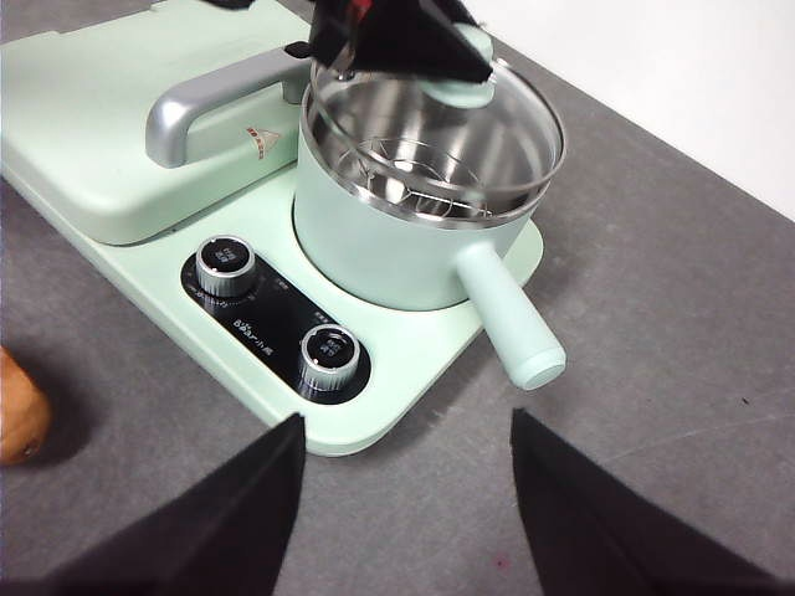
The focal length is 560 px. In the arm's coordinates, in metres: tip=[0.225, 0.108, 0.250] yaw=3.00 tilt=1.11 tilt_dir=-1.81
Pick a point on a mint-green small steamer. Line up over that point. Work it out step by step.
Mint-green small steamer: at (398, 248)
Where the gripper would land: below the picture
Offset right in the picture ≈ 0.014 m
Offset up in the picture ≈ 0.172 m
Picture right, in the arm's axes = (cos(yaw), sin(yaw)) = (cos(3.00), sin(3.00)) = (-0.990, 0.141)
Picture up, in the arm's axes = (-sin(yaw), cos(yaw)) = (-0.141, -0.990)
Move = offset right × picture right + offset up × picture up = 0.014 × (-0.990, 0.141) + 0.172 × (-0.141, -0.990) = (-0.038, -0.168) m
Target = tip + move = (0.225, 0.108) + (-0.038, -0.168) = (0.187, -0.060) m
Length of the move = √((-0.038)² + (-0.168)²) = 0.172 m
Lined up before moving (within 0.02 m)? 0.172 ≥ 0.02, so no
